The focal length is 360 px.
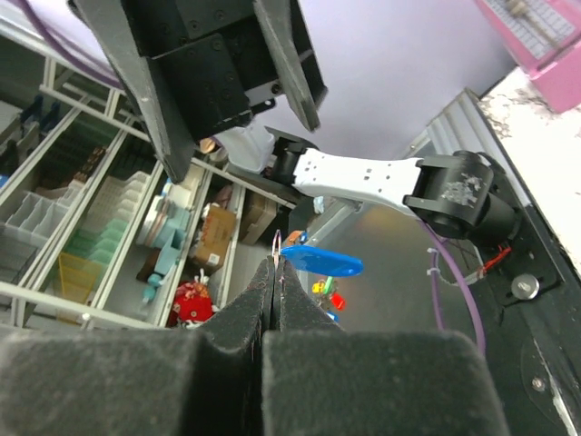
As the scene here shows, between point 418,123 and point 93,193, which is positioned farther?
point 93,193

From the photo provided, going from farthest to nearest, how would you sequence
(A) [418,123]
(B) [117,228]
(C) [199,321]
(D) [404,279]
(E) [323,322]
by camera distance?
(B) [117,228] → (C) [199,321] → (A) [418,123] → (D) [404,279] → (E) [323,322]

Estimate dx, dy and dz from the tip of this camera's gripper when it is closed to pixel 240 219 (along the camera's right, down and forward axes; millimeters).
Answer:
(-380, -24, 2462)

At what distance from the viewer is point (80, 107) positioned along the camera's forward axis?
7.625 feet

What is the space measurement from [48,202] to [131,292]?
27.66 inches

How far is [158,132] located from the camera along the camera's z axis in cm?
14.2

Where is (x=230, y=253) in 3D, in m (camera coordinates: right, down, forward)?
(-0.417, 0.225, 2.370)

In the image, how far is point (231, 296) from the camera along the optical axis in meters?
2.40

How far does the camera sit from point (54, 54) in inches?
22.62

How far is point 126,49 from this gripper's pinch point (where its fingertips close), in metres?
0.12

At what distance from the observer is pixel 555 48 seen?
404 millimetres

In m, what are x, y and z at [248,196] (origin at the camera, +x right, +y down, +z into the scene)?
(-0.355, -0.185, 2.839)

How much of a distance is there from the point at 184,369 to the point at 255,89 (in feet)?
0.64

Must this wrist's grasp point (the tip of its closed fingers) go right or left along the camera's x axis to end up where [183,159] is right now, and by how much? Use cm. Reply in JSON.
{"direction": "left", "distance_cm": 4.3}

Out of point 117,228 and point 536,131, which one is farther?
point 117,228

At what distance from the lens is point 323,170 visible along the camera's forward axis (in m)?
0.50

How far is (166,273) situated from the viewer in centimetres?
216.1

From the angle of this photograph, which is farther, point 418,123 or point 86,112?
point 86,112

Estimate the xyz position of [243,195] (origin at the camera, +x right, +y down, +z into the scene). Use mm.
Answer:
(-383, -189, 2780)

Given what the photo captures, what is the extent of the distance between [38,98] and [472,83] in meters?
2.65

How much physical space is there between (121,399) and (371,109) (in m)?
0.69

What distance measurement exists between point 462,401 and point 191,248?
2346 millimetres

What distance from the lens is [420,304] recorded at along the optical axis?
527mm

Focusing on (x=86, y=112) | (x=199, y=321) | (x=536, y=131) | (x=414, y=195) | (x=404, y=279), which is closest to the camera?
(x=414, y=195)

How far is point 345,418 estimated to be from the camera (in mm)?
29

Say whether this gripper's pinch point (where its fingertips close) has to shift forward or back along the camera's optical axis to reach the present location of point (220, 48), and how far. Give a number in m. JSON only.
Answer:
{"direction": "forward", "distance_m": 0.042}

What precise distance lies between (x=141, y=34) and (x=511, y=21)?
0.41 metres
